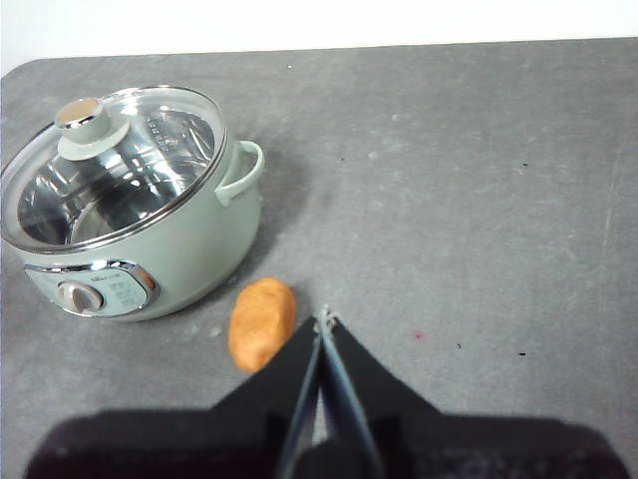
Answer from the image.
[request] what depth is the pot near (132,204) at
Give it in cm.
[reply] About 55.4 centimeters from the camera.
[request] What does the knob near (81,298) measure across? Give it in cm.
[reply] 3.8 centimeters or so.
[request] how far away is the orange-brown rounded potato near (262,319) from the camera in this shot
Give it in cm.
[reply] Maybe 39.8 centimeters.
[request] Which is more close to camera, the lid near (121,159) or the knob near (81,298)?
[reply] The knob is closer.
